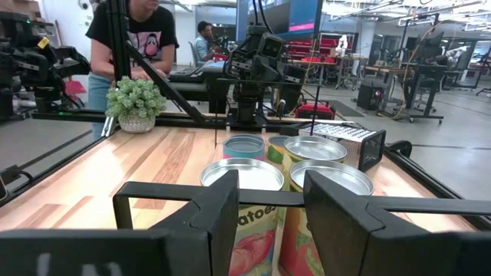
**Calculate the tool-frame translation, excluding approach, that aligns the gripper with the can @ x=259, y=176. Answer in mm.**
2 millimetres to the left and 45 millimetres down

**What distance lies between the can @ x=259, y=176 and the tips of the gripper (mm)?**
95 millimetres

